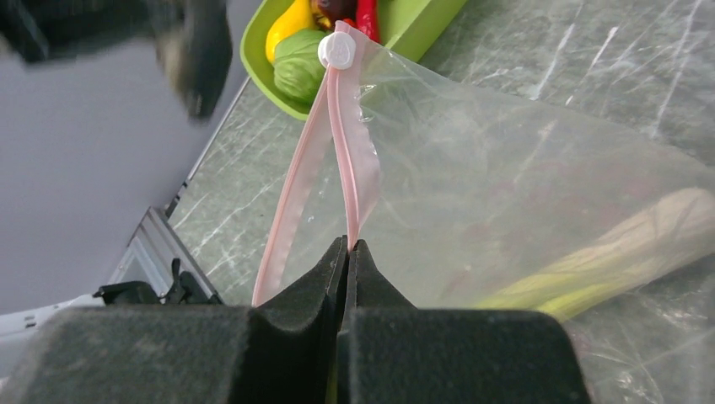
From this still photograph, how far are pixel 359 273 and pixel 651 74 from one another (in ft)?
1.27

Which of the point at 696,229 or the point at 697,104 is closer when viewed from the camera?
the point at 696,229

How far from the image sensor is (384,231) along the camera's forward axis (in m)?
0.43

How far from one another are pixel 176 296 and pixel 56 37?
0.46 m

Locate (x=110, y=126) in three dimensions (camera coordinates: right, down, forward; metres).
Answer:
(-0.427, -0.124, 0.610)

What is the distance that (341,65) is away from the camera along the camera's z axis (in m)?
0.16

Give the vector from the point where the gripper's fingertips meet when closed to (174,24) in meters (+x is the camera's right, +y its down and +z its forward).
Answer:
(-0.117, -0.133, 0.087)

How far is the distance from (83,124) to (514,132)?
0.64 m

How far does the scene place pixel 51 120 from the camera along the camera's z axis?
1.813 ft

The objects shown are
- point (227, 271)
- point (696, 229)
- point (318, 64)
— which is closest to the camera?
point (696, 229)

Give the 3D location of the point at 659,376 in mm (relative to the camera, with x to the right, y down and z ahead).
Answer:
(232, 138, 284)

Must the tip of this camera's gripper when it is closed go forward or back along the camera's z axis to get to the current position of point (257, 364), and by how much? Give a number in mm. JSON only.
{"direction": "back", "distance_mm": 112}

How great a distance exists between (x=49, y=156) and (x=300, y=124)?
403mm

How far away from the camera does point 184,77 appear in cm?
24.2

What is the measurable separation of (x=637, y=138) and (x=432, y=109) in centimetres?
21.0

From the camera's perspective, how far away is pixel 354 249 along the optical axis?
0.13 meters

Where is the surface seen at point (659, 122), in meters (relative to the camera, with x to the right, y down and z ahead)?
(0.268, -0.071, 0.328)

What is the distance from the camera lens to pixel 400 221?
42.5 centimetres

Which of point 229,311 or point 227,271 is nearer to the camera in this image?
point 229,311

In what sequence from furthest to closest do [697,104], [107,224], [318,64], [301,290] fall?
1. [107,224]
2. [318,64]
3. [697,104]
4. [301,290]

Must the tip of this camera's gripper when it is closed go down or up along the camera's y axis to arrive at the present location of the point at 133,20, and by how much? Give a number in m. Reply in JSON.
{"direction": "up", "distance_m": 0.133}

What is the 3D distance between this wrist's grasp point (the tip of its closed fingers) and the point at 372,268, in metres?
0.04

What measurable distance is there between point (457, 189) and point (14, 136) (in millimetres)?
636

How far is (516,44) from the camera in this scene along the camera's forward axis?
0.42m

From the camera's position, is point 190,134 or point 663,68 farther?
point 190,134

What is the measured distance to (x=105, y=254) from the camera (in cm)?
71.1

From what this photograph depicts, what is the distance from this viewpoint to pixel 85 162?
61.1cm
